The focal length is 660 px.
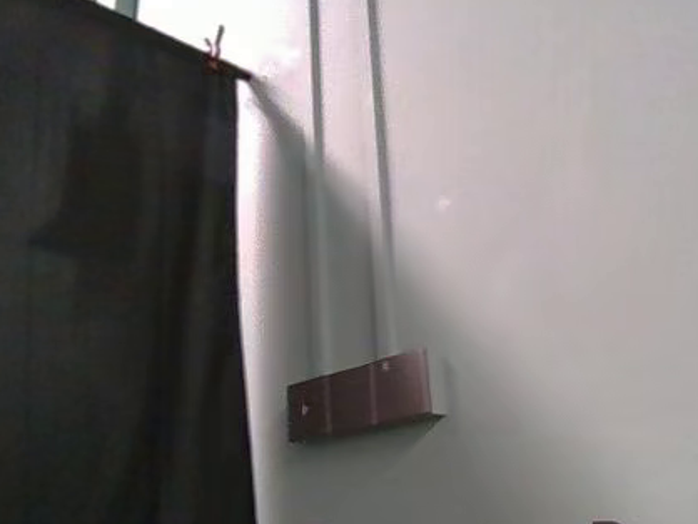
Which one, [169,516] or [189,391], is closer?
[169,516]

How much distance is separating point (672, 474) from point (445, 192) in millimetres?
478

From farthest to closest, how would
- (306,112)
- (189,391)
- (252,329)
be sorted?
(306,112), (252,329), (189,391)

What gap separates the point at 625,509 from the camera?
663mm

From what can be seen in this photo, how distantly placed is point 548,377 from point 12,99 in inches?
33.10

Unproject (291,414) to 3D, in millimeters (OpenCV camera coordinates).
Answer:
(-84, 227, 975)

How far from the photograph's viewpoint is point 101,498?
2.949 ft

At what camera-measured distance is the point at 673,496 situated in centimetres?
63.3

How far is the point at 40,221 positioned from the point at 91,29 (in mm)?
357

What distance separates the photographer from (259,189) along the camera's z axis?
120.3 centimetres

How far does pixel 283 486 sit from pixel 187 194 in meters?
0.511

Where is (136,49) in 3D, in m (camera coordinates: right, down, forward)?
(-0.357, -0.359, 1.171)

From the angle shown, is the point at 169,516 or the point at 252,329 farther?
the point at 252,329

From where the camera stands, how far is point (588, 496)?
0.692m

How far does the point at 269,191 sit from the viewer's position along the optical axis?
1.190 meters

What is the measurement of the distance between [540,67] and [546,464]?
1.695ft

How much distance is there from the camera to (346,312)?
1012mm

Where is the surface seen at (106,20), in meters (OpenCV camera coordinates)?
(-0.399, -0.398, 1.152)

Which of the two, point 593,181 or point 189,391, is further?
point 189,391

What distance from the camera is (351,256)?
1033 mm

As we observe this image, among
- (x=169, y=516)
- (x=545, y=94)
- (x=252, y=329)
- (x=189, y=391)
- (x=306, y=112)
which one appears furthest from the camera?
(x=306, y=112)

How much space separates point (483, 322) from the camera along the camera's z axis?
840 mm

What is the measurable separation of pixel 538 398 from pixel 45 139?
2.589 feet
